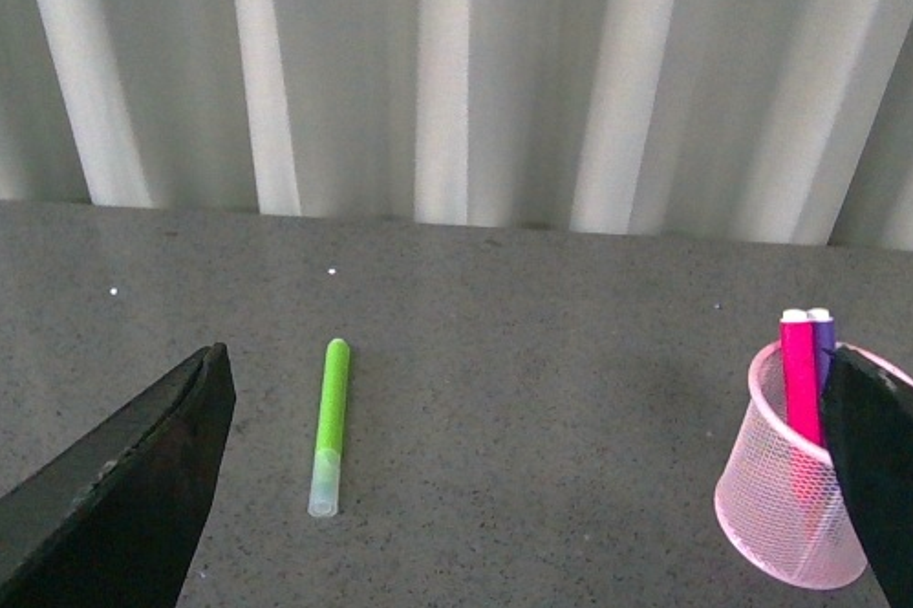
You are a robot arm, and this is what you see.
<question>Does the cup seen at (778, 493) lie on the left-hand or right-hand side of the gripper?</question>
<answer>Aligning the TCP with the cup seen at (778, 493) requires a shift to the right.</answer>
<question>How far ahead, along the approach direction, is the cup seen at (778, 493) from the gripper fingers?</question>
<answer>The approach-axis offset between the TCP and the cup seen at (778, 493) is 6.6 in.</answer>
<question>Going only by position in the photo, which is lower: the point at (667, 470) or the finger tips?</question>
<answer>The point at (667, 470) is lower in the photo.</answer>
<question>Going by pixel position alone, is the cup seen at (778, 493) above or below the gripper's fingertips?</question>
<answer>In the 2D image, the cup seen at (778, 493) is below the gripper's fingertips.</answer>
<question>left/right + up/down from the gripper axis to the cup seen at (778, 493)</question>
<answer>The in-plane displacement from the gripper axis to the cup seen at (778, 493) amounts to 6.0 in to the right and 8.9 in down.</answer>
